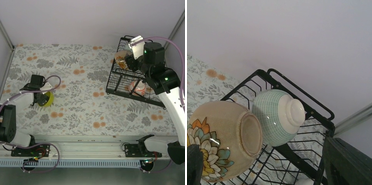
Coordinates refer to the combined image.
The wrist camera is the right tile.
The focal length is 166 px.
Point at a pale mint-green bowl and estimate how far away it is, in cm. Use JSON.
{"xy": [276, 116], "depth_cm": 27.5}
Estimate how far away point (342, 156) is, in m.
0.07
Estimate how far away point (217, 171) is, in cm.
19.2
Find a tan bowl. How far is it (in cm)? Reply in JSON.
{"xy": [223, 140], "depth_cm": 18.8}
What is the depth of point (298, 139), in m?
0.60
